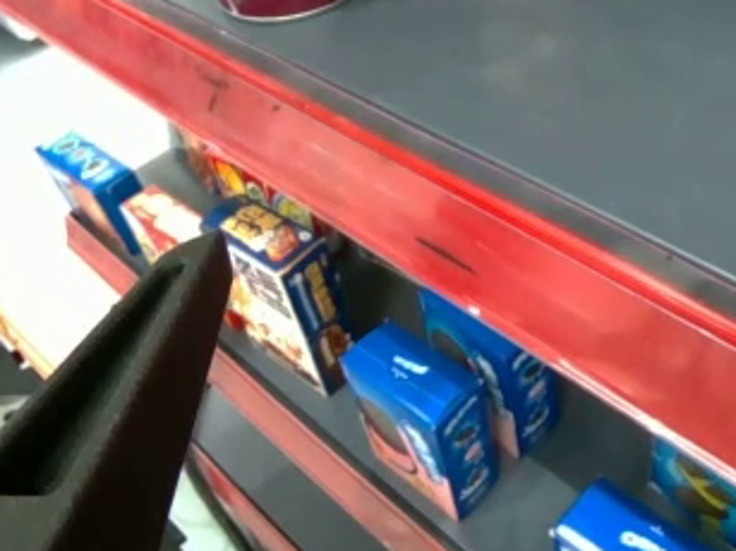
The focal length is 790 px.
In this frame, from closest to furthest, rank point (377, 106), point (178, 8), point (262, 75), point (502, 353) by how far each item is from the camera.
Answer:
point (377, 106), point (262, 75), point (178, 8), point (502, 353)

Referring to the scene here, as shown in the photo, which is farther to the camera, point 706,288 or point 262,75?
point 262,75

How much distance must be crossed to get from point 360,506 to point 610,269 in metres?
0.49

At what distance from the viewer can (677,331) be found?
0.20 metres

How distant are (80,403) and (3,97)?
253.4cm

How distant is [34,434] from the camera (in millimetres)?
87

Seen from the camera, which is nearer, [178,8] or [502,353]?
[178,8]

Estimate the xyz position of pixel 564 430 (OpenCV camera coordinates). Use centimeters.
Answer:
(15.5, 12.2, 59.9)

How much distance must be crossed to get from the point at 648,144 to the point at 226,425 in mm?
873

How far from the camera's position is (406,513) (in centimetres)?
59.8

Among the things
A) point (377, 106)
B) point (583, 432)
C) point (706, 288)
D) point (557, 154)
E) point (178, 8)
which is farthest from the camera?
point (583, 432)

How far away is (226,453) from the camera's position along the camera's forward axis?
3.323 ft

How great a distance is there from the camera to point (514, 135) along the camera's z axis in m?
0.25

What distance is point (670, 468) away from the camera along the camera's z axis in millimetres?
503

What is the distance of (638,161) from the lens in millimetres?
227

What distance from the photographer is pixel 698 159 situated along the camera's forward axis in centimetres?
22.2

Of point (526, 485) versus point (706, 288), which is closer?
point (706, 288)

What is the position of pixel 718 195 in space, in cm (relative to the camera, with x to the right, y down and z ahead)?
(9.9, -2.3, 21.0)

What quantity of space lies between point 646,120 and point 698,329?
8.0 cm

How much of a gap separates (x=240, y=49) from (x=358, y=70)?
56 mm

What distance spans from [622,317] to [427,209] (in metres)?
0.08

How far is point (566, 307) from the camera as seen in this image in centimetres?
22.4

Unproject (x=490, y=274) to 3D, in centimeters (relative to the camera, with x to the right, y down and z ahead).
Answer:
(3.9, 0.0, 24.4)
